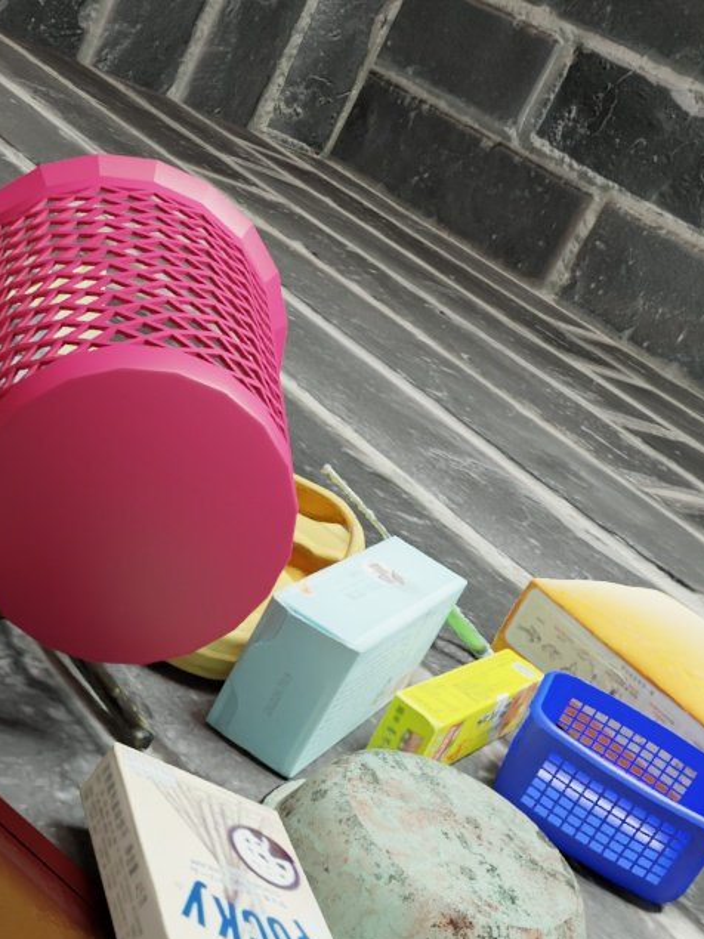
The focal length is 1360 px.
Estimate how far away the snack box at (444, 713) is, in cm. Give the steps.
Opposite edges: (367, 747), (543, 675)
True span ≈ 10.0 cm
Span in the image = √((543 - 367)² + (747 - 675)²) = 190 px
Distance = focal length × true span / span in the image = 1360 × 10.0 / 190 = 71.6 cm
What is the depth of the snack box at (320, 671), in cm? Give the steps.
Opposite edges: (403, 540), (256, 760)
True span ≈ 13.3 cm
Span in the image = √((403 - 256)² + (760 - 540)²) = 265 px
Distance = focal length × true span / span in the image = 1360 × 13.3 / 265 = 68.3 cm
